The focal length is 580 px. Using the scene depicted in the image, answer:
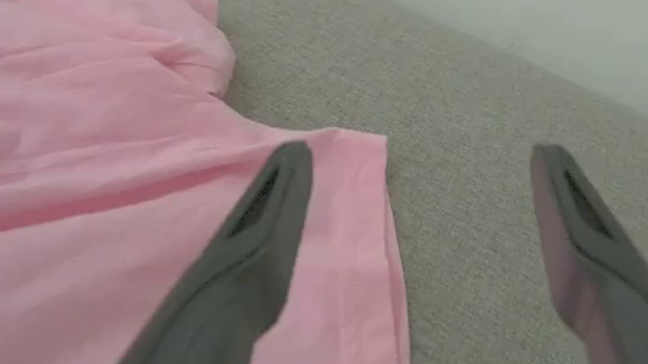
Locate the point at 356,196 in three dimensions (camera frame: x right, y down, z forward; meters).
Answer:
(0.015, 0.007, 0.271)

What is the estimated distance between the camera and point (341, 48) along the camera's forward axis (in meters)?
0.346

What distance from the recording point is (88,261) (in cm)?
23.4

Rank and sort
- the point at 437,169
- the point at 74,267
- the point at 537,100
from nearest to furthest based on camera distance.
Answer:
the point at 74,267, the point at 437,169, the point at 537,100

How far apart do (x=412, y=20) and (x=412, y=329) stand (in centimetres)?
22.6

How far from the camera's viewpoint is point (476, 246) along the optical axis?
10.37 inches

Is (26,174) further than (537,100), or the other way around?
(537,100)

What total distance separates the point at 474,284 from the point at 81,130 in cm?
18.1

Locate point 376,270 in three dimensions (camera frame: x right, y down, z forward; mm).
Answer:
(22, 36, 248)

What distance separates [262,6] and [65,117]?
0.145 meters

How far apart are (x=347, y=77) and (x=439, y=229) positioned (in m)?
0.110

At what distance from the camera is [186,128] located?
27.6 cm

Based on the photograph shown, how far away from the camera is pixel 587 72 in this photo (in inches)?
18.04

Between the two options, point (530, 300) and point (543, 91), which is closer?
point (530, 300)

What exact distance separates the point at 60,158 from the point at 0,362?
8.3cm

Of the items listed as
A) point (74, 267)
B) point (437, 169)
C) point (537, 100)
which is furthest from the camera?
point (537, 100)

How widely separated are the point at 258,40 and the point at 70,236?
0.154 meters

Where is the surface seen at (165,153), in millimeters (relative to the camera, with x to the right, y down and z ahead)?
(-68, -13, 267)

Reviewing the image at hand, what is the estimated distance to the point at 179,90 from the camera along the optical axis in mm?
282

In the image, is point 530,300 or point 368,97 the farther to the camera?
point 368,97

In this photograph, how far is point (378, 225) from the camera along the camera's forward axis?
0.262m

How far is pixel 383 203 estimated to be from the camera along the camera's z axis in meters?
0.270

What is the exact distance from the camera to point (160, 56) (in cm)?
28.8
